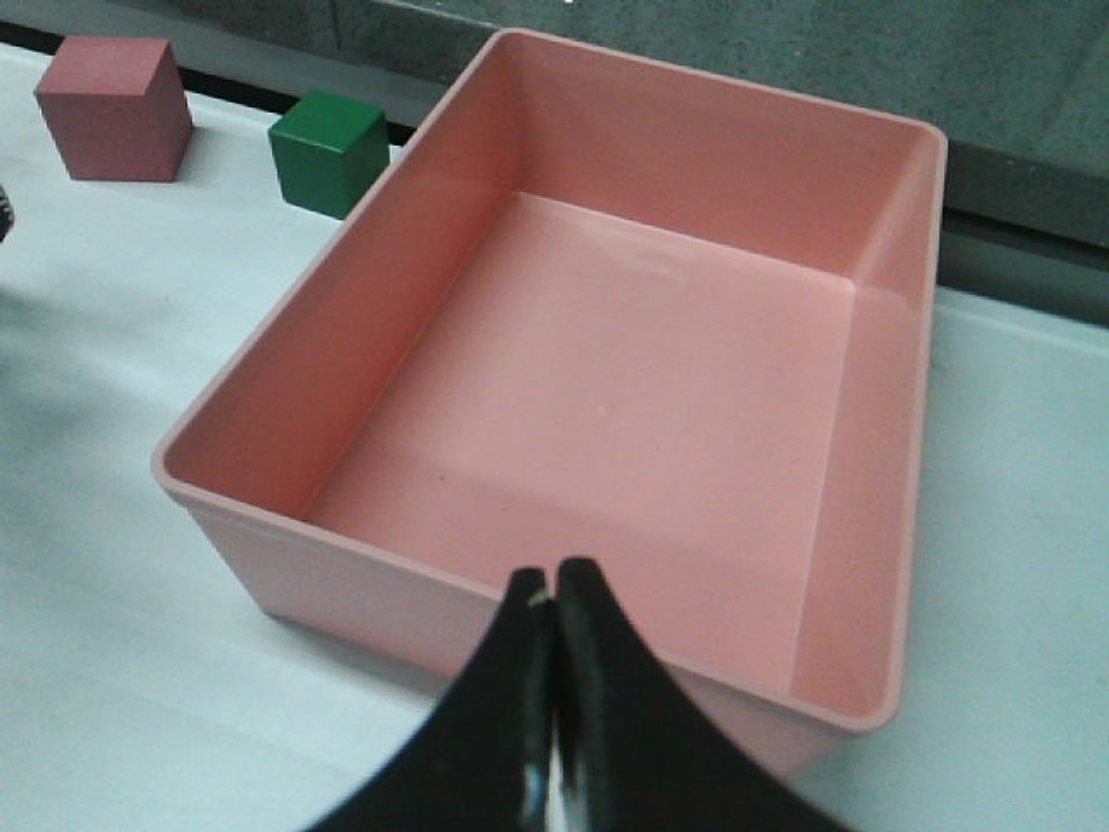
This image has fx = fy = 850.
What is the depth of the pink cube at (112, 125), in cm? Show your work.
True size ≈ 8.0 cm
Edges: (111, 180), (115, 39)
Size in pixels = √((115 - 111)² + (180 - 39)²) = 141 px
Depth = focal length · true size / size in pixels = 850 · 8.0 / 141 = 48.2 cm
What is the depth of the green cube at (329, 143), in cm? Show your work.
True size ≈ 6.7 cm
Edges: (310, 209), (343, 98)
Size in pixels = √((343 - 310)² + (209 - 98)²) = 116 px
Depth = focal length · true size / size in pixels = 850 · 6.7 / 116 = 49.1 cm
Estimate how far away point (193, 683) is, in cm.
33.2
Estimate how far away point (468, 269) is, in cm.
48.8
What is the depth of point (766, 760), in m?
0.28
